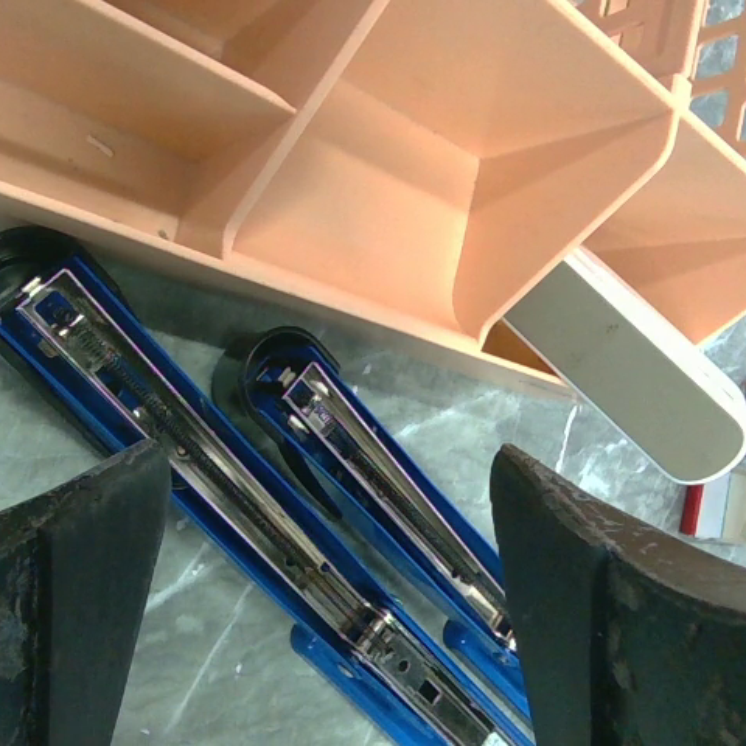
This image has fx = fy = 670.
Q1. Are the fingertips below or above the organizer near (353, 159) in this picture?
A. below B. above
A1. A. below

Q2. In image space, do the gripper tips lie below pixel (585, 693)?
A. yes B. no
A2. B. no

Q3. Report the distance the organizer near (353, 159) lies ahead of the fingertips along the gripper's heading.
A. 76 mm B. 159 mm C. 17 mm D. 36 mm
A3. A. 76 mm

